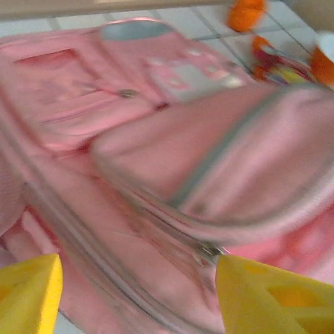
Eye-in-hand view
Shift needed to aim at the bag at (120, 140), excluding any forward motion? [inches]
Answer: Left by 0.4 inches / up by 0.2 inches
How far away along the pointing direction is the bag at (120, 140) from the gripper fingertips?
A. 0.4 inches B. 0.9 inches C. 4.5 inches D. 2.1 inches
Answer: C
